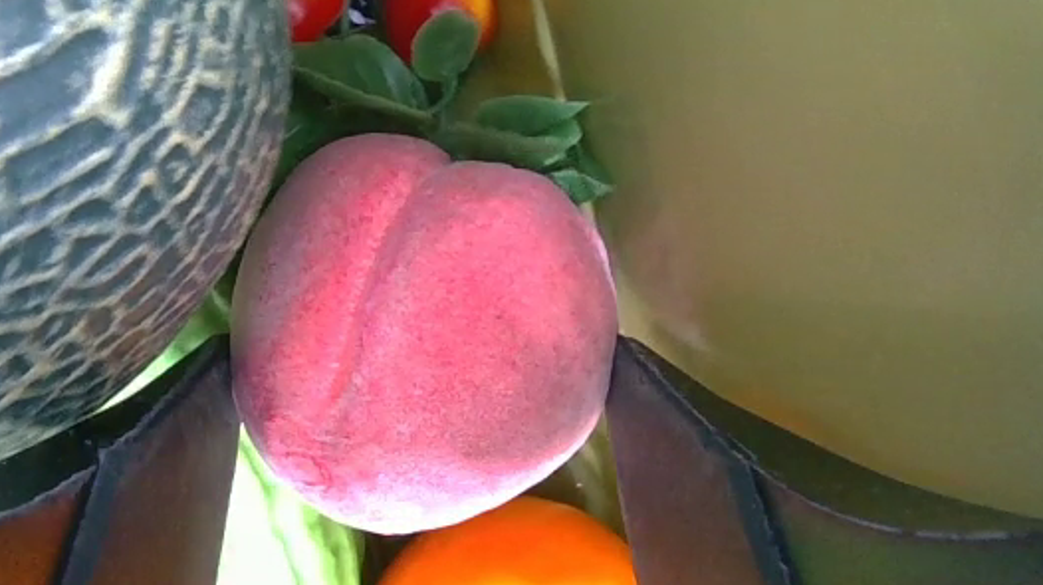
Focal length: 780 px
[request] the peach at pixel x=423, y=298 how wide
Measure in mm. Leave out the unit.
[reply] 65
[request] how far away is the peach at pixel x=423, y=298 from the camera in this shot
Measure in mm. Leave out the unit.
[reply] 121
